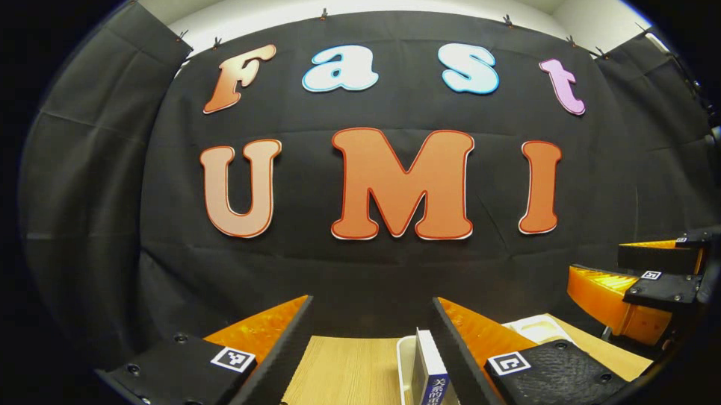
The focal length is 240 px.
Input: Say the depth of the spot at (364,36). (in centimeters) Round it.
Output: 60 cm
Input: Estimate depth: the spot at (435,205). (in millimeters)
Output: 580 mm
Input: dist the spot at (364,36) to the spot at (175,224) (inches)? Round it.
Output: 39 in
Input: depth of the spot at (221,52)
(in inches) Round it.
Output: 27 in
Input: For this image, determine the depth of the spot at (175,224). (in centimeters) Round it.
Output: 68 cm
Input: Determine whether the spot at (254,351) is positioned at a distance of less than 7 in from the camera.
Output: Yes
